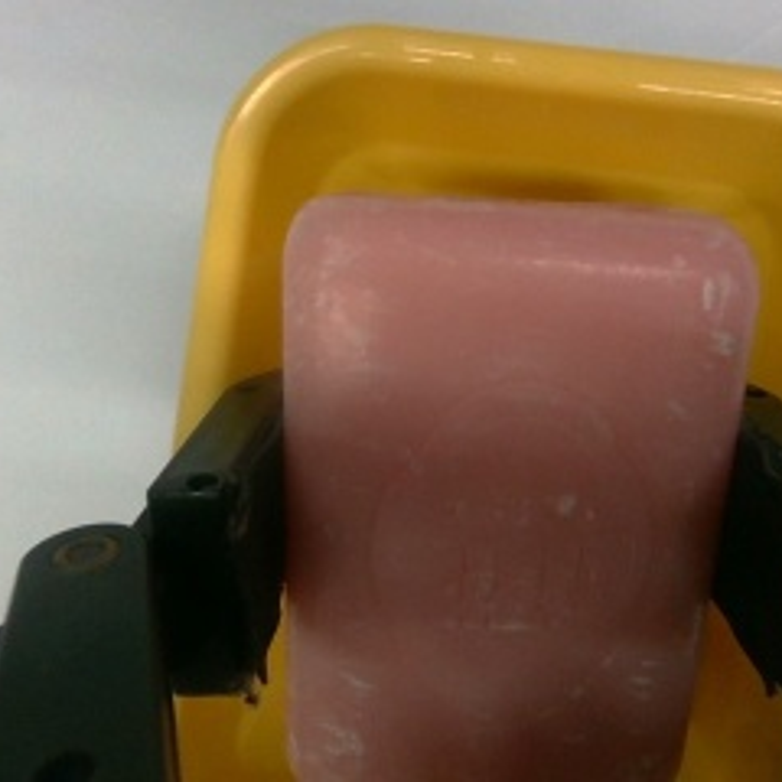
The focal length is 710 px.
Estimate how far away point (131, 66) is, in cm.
13.3
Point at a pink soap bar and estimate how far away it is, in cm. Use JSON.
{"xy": [519, 333], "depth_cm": 6.5}
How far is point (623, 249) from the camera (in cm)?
6.6
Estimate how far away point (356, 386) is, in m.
0.066
